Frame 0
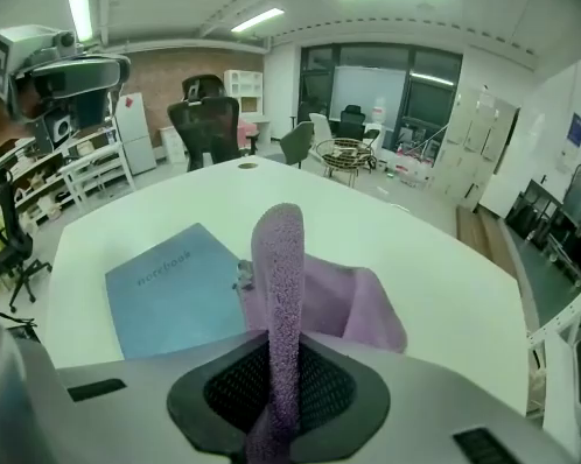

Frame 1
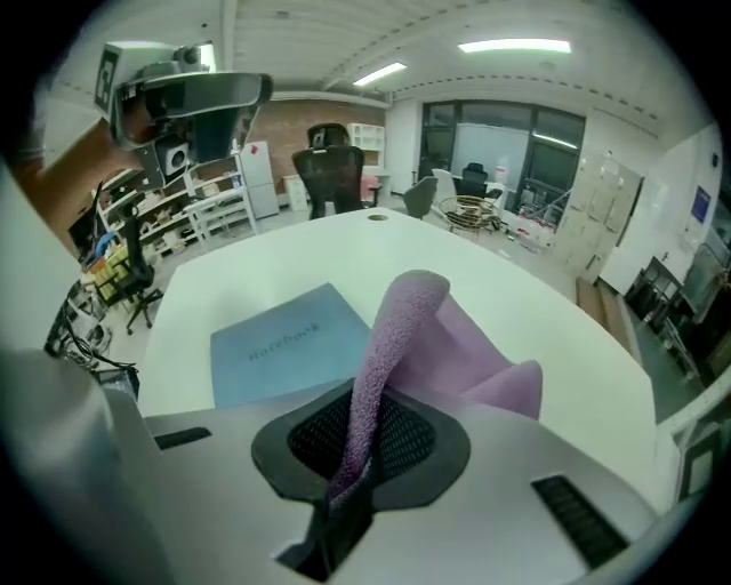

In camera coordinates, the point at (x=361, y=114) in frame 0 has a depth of 303 centimeters.
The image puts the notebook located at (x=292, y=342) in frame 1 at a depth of 15 centimeters.
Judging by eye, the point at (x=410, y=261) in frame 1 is 28 centimeters from the camera.
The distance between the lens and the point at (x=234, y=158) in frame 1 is 223 centimeters.
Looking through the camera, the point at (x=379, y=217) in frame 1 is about 44 centimeters away.
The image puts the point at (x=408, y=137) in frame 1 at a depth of 327 centimeters.
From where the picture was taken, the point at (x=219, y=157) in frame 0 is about 123 centimeters away.
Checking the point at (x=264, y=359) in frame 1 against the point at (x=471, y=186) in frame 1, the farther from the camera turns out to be the point at (x=471, y=186) in frame 1.
